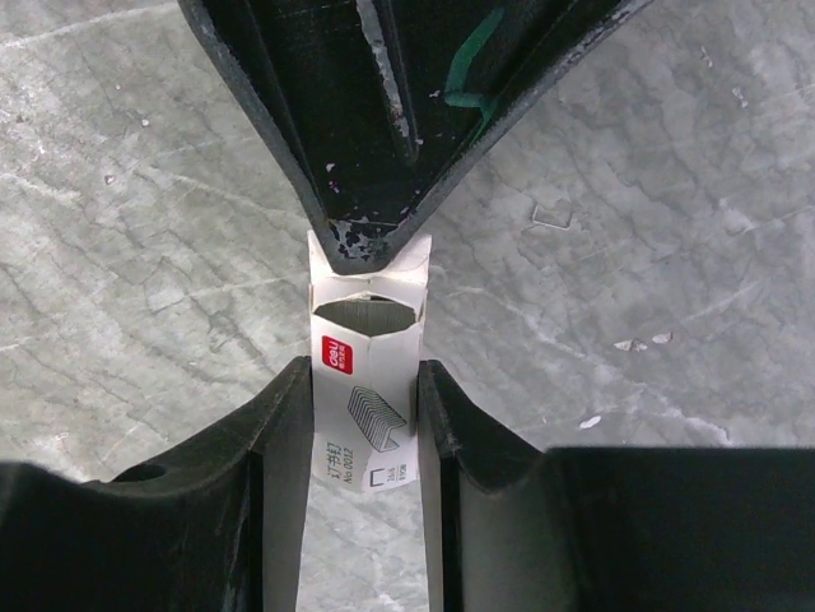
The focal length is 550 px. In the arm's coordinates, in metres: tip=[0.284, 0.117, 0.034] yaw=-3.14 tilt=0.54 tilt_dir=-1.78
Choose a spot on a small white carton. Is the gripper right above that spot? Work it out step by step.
Small white carton: pixel (366, 397)
Spot straight below the gripper: (369, 372)
Gap right in the image ≈ -0.002 m
Gap up in the image ≈ 0.003 m
Image right, in the arm's axes = (cos(yaw), sin(yaw)) = (cos(-3.14), sin(-3.14)) = (-1.000, -0.002)
Image up, in the arm's axes = (-sin(yaw), cos(yaw)) = (0.002, -1.000)
Move = gap right × image right + gap up × image up = -0.002 × (-1.000, -0.002) + 0.003 × (0.002, -1.000) = (0.002, -0.003) m
Target = tip + move = (0.284, 0.117) + (0.002, -0.003) = (0.286, 0.114) m
Length of the move = √(0.002² + (-0.003)²) = 0.004 m
Lined up (within 0.02 m)? 0.004 < 0.02, so yes
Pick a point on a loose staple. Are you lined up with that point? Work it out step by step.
Loose staple: pixel (552, 217)
Spot straight below the gripper: (369, 372)
Gap right in the image ≈ 0.060 m
Gap up in the image ≈ 0.036 m
Image right, in the arm's axes = (cos(yaw), sin(yaw)) = (cos(-3.14), sin(-3.14)) = (-1.000, -0.002)
Image up, in the arm's axes = (-sin(yaw), cos(yaw)) = (0.002, -1.000)
Move = gap right × image right + gap up × image up = 0.060 × (-1.000, -0.002) + 0.036 × (0.002, -1.000) = (-0.060, -0.036) m
Target = tip + move = (0.284, 0.117) + (-0.060, -0.036) = (0.224, 0.081) m
Length of the move = √((-0.060)² + (-0.036)²) = 0.070 m
Lined up (within 0.02 m)? 0.070 ≥ 0.02, so no
